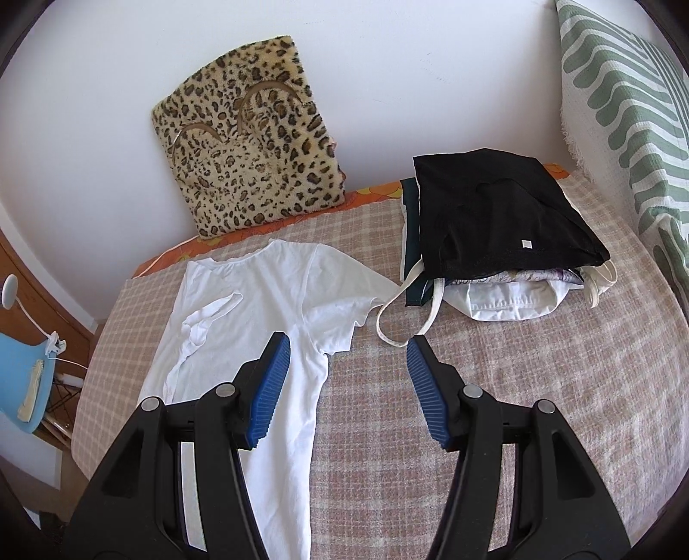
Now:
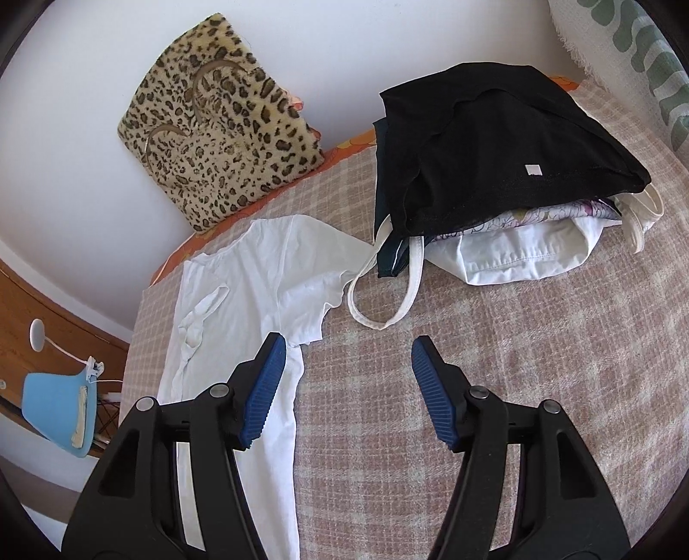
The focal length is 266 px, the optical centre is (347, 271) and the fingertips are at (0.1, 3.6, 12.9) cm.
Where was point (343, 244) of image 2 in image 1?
[368, 277]
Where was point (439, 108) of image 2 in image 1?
[465, 184]
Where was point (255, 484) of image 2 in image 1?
[267, 481]
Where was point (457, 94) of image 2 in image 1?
[479, 176]
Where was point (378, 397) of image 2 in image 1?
[395, 399]
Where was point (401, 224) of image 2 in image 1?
[436, 268]
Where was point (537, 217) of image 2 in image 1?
[524, 277]
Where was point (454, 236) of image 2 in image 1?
[465, 283]
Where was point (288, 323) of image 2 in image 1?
[317, 334]
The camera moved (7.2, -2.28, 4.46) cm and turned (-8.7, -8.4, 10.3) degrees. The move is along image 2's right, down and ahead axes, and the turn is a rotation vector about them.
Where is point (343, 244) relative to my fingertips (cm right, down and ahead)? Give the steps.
Match in image 1: (368, 277)
Lens distortion: small
Corrected for the turn = (368, 277) rotated by (8.7, 8.4, -10.3) degrees = (405, 229)
Shift in x = 405 - 343 = 62 px
Pixels from centre = 405 - 347 = 58 px
Depth = (focal length · move right - pixels from centre · move ahead) / shift = (266 · 7.2 - 58 · 4.46) / 62 = (1915.2 - 258.68) / 62 = 1656.52 / 62 = 26.7 cm
Right of the camera = (x - centre x) · depth / focal length = (343 - 347) · 26.7 / 266 = -0.4 cm
Down from the camera = (y - centre y) · depth / focal length = (244 - 271) · 26.7 / 266 = -2.7 cm
Offset = (right, down, depth) - fingertips = (-0.4, -2.7, 26.7) - (0.1, 3.6, 12.9) = (-0.5, -6.3, 13.8) cm
Between the fingers? no
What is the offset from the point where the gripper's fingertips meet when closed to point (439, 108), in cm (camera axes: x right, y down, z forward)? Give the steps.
Match in image 1: (465, 184)
Lens distortion: large, but it has little effect on this depth
Corrected for the turn = (465, 184) rotated by (8.7, 8.4, -10.3) degrees = (502, 100)
Shift in x = 502 - 439 = 63 px
Pixels from centre = 502 - 347 = 155 px
Depth = (focal length · move right - pixels from centre · move ahead) / shift = (266 · 7.2 - 155 · 4.46) / 63 = (1915.2 - 691.3) / 63 = 1223.9 / 63 = 19.4 cm
Right of the camera ≈ 8.2 cm
Down from the camera ≈ -14.5 cm
Offset = (right, down, depth) - fingertips = (8.2, -14.5, 19.4) - (0.1, 3.6, 12.9) = (8.1, -18.1, 6.5) cm
Between the fingers? no
